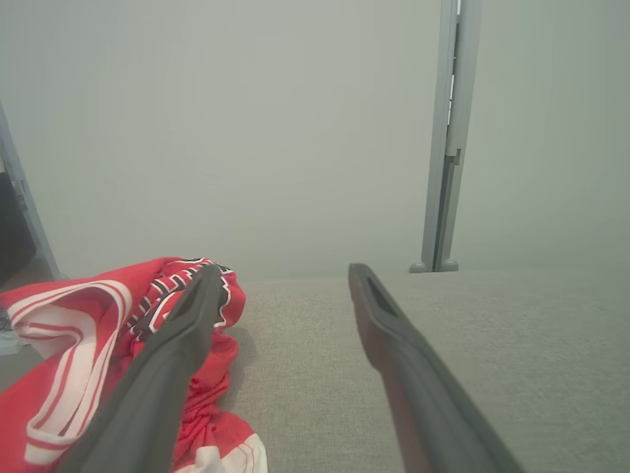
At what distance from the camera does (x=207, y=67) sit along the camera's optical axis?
652 millimetres

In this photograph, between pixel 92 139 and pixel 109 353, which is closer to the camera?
pixel 109 353

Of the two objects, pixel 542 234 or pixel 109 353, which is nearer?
pixel 109 353

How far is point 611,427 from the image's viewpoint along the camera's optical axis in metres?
0.224

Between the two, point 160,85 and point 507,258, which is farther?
point 507,258

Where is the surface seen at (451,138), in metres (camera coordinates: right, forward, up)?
(0.286, 0.709, 0.205)

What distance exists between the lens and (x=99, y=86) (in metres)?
0.659

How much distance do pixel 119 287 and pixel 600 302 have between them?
19.41 inches

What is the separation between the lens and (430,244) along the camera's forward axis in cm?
78.8

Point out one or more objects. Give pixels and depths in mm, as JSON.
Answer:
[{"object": "garment", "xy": [87, 341], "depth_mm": 220}]

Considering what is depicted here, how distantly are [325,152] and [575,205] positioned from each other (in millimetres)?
567

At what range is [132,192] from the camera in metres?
0.743

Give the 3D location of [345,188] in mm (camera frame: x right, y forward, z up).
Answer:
(68, 739, 108)

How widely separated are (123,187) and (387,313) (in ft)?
2.691

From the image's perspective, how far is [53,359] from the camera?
0.703ft

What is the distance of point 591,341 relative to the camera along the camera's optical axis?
0.310 m

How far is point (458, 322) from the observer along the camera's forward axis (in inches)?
13.73

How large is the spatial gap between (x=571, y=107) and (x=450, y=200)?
28.6 cm
